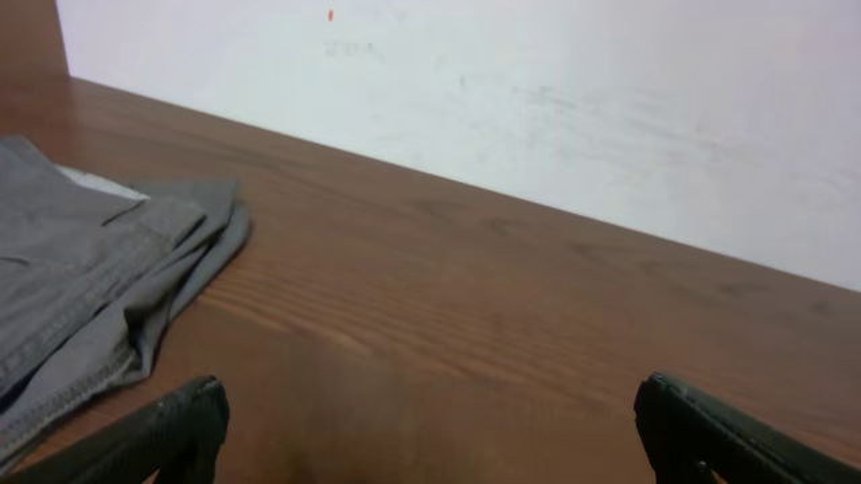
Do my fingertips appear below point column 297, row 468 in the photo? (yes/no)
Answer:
no
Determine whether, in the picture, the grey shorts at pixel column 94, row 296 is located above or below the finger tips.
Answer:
above
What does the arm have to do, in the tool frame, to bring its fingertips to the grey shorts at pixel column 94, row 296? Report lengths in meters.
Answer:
0.207 metres left, 0.074 metres down, 0.152 metres forward
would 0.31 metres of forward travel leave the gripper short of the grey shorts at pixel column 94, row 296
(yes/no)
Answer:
no
